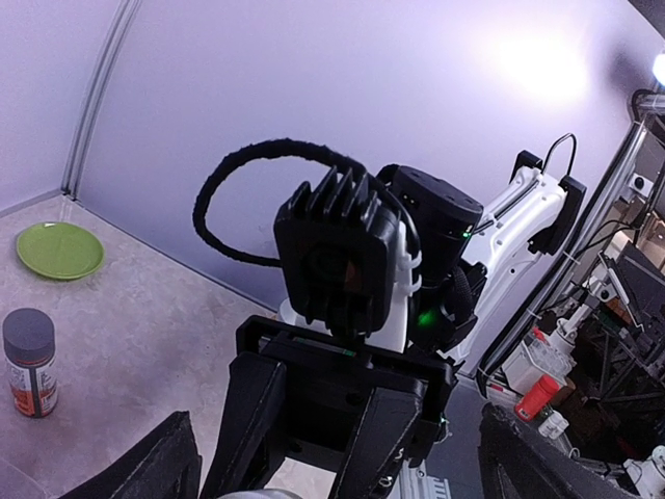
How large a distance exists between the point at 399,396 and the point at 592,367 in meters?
4.162

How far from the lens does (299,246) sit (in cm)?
10.8

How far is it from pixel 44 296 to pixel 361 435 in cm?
48.6

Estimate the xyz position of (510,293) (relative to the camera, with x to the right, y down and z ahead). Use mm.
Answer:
(376, 93, 716)

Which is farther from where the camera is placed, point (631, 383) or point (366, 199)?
point (631, 383)

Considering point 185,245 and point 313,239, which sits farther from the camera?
point 185,245

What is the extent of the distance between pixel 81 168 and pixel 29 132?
0.192 metres

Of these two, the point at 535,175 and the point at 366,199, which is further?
the point at 535,175

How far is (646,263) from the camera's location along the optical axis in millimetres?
2965

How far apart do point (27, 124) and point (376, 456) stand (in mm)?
711

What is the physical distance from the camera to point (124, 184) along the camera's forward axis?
0.676 meters

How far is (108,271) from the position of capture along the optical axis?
51.0 centimetres

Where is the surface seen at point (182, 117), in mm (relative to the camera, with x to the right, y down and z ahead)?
(-286, -250, 625)

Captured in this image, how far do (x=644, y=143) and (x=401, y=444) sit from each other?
2.718 ft

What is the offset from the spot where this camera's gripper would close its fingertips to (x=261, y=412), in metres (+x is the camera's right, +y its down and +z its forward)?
(-0.028, 0.009, 0.031)

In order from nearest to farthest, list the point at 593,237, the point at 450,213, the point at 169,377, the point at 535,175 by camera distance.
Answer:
the point at 450,213, the point at 535,175, the point at 169,377, the point at 593,237

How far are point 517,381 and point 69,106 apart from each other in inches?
46.21

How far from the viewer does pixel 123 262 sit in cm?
55.0

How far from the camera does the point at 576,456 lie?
1.997ft

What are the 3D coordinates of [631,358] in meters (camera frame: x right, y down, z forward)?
(2.851, 1.035, 2.601)

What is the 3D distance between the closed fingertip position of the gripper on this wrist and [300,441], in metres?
0.076

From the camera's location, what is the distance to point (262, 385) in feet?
0.438

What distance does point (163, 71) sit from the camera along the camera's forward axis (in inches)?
23.39

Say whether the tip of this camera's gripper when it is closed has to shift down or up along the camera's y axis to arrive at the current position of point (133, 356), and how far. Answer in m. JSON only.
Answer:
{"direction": "down", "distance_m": 0.084}

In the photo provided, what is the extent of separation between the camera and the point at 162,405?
0.368 m

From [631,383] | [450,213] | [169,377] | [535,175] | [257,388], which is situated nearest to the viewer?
[257,388]

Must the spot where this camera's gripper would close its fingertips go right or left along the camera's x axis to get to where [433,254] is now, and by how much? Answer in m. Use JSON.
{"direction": "right", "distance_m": 0.057}
